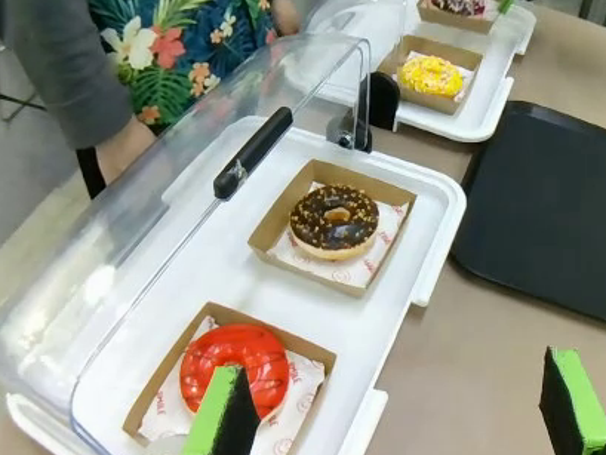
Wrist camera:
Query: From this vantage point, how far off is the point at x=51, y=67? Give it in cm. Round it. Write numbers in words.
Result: Forty-nine centimetres
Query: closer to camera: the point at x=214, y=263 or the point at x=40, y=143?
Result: The point at x=214, y=263
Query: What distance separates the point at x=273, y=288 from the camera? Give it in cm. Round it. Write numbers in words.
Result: Fifty-three centimetres
